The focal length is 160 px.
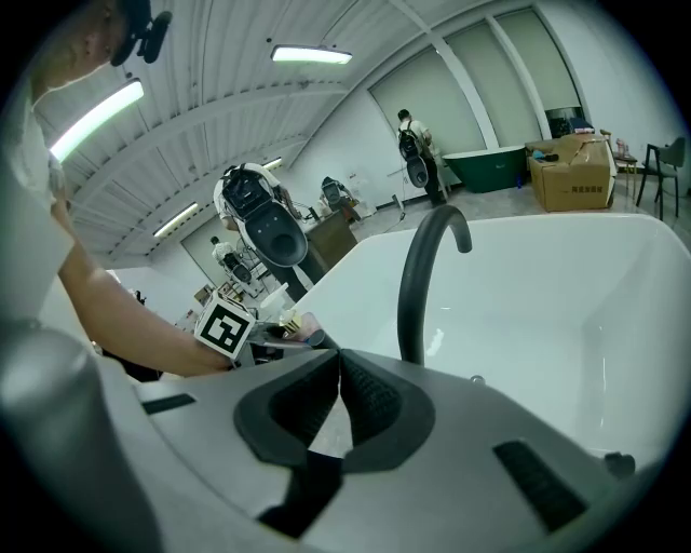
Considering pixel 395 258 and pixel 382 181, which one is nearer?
pixel 395 258

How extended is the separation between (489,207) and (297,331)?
2433 millimetres

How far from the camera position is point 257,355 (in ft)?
0.707

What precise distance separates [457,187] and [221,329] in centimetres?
365.0

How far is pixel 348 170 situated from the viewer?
12.478ft

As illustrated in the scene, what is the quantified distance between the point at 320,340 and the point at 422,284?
0.517 feet

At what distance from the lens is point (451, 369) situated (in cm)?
57.3

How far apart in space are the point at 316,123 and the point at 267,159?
5.381 feet

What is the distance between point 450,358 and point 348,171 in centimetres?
441.8

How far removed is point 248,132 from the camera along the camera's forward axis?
229.2 cm

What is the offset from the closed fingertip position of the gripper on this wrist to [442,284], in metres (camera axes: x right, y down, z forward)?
(0.520, 0.012, 0.665)

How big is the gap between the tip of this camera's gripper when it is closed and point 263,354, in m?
0.177

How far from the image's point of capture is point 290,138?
3.549 meters

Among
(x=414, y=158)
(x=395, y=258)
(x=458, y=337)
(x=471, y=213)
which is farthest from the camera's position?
(x=414, y=158)

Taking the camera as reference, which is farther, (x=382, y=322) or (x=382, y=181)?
(x=382, y=181)

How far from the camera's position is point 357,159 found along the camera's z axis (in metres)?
3.449

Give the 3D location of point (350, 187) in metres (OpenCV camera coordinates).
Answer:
(0.175, -2.205, 3.943)

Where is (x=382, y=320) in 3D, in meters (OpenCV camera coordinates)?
(0.239, 0.294, 0.959)

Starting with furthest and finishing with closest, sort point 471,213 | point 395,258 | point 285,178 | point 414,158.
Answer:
point 285,178
point 414,158
point 471,213
point 395,258

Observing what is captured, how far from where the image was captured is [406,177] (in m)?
2.657

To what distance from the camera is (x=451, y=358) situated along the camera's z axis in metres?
0.613

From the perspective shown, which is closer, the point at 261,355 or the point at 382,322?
the point at 261,355

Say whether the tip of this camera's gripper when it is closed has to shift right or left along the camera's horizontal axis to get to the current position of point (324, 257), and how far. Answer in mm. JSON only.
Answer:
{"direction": "left", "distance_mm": 179}

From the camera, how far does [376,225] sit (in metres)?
3.199

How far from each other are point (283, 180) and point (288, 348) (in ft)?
18.701

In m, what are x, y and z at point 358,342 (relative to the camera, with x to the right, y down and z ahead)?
(0.087, 0.400, 0.873)

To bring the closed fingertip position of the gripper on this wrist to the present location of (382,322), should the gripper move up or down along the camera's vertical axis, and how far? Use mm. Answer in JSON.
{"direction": "down", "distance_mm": 254}
